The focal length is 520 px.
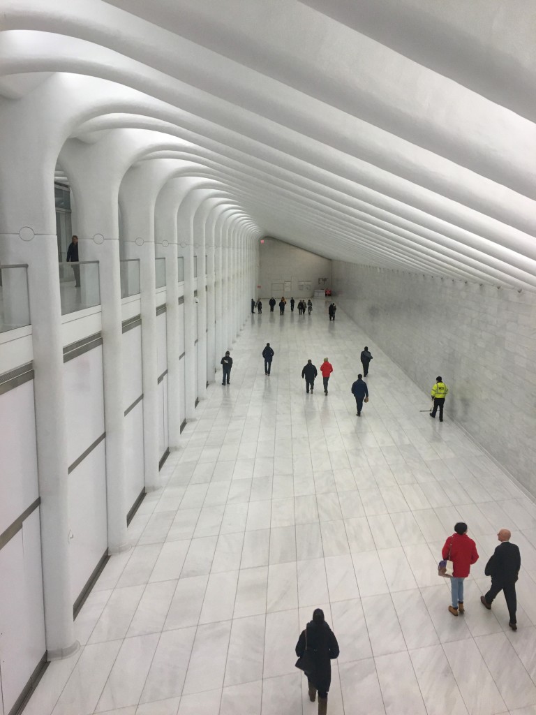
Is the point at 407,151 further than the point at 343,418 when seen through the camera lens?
No

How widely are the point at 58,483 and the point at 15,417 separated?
853 millimetres

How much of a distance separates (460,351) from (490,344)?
69.4 inches

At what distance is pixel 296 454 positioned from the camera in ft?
33.9

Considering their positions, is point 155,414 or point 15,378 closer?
point 15,378

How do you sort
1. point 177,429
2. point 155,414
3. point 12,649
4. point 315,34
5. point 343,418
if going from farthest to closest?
point 343,418
point 177,429
point 155,414
point 12,649
point 315,34

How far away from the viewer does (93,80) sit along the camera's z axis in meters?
4.93

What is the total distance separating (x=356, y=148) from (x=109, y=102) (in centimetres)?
255

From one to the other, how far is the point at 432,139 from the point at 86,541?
5551 millimetres

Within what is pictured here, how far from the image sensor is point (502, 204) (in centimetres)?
439

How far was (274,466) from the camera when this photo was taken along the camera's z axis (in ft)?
31.9

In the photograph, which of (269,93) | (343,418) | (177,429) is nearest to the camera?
(269,93)

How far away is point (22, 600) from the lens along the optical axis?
15.2 ft

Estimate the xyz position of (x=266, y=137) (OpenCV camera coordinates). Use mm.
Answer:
(-16, -2026, 4797)

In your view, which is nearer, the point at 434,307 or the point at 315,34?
the point at 315,34

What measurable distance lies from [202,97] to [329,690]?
5397mm

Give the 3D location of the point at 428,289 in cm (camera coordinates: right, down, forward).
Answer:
(441, -187, 1435)

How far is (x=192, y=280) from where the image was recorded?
38.3ft

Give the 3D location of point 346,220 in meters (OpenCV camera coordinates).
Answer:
(1.42, -2.47, 9.43)

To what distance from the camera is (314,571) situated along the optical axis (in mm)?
6535

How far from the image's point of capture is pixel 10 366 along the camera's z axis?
4352 millimetres

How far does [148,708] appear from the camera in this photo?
4.58m

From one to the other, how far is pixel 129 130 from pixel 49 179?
2303 mm
